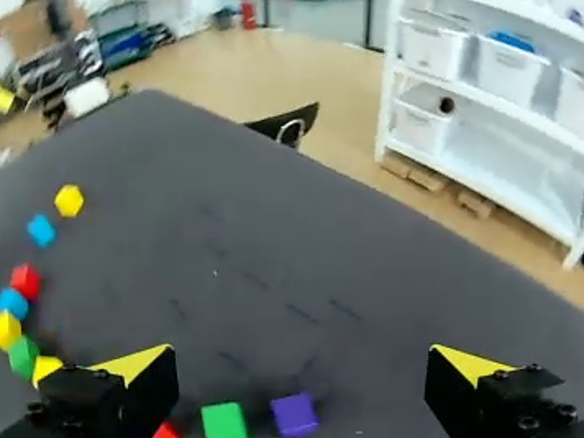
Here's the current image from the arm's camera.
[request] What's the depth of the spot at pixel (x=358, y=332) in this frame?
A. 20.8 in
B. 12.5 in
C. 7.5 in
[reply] B.
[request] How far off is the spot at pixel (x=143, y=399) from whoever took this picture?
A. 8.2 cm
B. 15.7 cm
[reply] A.
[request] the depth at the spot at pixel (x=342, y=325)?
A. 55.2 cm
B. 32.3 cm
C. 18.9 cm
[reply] B.
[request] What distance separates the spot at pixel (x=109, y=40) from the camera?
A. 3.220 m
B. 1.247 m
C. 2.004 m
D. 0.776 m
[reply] A.
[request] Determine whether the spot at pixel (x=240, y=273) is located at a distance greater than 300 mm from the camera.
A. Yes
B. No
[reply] A.
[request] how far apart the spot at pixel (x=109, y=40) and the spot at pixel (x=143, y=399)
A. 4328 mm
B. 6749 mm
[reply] A.
